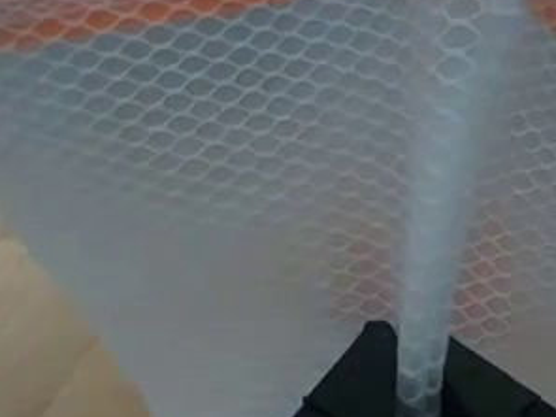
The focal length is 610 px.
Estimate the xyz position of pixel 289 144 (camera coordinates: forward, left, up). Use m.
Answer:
(0.106, -0.002, 0.011)

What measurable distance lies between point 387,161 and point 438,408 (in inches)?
1.69

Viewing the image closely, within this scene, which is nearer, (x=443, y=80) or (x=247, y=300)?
(x=443, y=80)

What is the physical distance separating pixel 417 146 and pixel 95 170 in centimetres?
5.6

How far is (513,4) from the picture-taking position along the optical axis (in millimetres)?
88

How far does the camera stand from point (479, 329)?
11.4 cm

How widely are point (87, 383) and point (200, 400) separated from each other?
0.122 m

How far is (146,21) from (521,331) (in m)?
0.088

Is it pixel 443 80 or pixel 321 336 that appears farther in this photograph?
pixel 321 336

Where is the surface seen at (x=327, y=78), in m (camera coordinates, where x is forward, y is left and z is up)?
(0.101, -0.008, 0.021)

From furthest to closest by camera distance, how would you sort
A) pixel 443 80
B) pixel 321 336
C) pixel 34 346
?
pixel 34 346 > pixel 321 336 > pixel 443 80

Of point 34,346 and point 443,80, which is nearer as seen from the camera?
point 443,80

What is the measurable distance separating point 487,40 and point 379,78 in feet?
0.058

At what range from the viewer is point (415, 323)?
9.7 centimetres

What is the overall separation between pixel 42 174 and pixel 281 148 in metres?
0.043

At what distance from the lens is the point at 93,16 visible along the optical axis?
10.0cm

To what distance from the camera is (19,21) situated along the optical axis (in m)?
0.101

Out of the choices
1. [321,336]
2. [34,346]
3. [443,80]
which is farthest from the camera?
[34,346]

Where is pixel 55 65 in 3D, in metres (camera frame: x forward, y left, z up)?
(0.104, 0.036, 0.023)

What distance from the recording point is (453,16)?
89mm

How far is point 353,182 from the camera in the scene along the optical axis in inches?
4.18

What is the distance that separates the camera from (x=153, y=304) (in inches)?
4.89

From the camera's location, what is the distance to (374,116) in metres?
0.101
